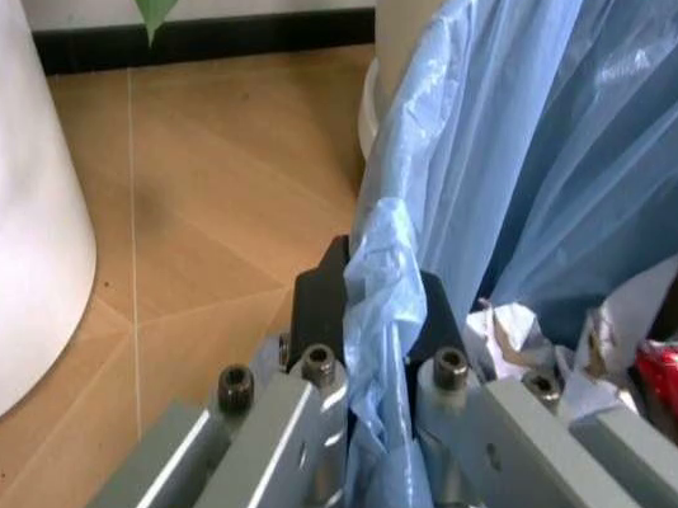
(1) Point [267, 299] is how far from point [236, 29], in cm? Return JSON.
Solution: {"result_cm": 44.8}
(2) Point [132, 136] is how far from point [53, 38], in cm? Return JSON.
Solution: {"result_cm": 20.2}
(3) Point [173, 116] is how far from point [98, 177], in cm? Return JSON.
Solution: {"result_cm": 15.0}
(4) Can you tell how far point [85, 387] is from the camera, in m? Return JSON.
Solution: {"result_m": 0.441}
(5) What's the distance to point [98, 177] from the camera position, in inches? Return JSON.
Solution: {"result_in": 23.6}
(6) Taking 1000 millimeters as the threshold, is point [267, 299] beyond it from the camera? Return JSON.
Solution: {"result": false}
